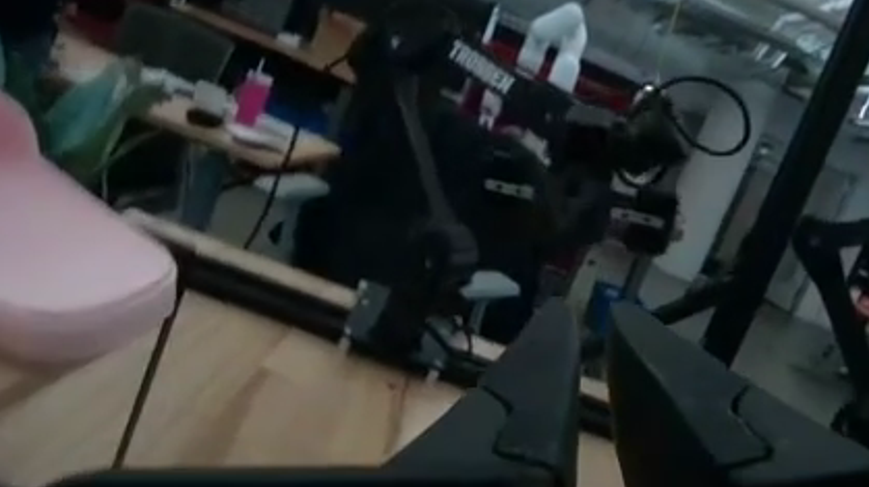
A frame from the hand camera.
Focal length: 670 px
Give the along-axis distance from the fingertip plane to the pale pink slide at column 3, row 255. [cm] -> 17.0
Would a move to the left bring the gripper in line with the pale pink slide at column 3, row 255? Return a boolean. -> true
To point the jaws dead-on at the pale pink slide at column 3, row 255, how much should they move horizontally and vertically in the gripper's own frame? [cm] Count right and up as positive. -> -24.2, -5.8
